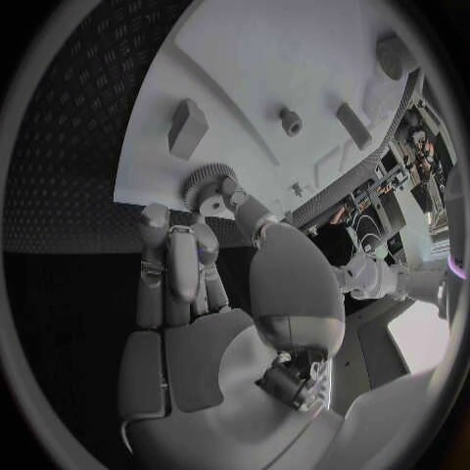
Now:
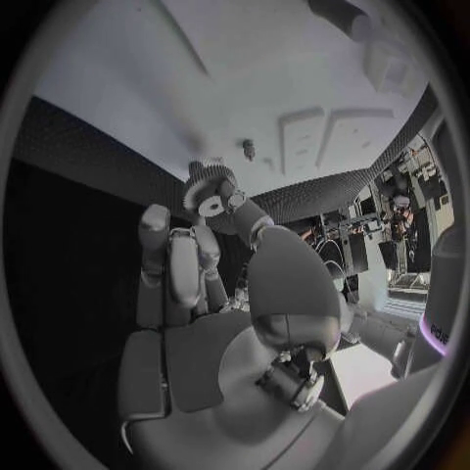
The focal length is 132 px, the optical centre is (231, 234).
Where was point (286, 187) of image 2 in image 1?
[319, 192]
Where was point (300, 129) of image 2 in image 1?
[327, 163]
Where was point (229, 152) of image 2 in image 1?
[283, 194]
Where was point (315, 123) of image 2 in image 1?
[336, 154]
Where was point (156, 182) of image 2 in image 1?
[229, 230]
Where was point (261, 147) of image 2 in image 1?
[303, 182]
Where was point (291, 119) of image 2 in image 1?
[321, 161]
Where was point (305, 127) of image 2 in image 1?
[330, 160]
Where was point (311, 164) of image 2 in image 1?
[336, 172]
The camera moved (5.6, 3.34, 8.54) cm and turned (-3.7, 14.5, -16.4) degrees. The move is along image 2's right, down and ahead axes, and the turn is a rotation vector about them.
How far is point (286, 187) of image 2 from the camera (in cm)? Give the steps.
In image 1: (319, 192)
Lens distortion: too large to triangulate
Estimated depth ≈ 28.5 cm
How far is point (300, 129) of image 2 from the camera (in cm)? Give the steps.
In image 1: (327, 163)
Lens distortion: too large to triangulate
Estimated depth ≈ 12.5 cm
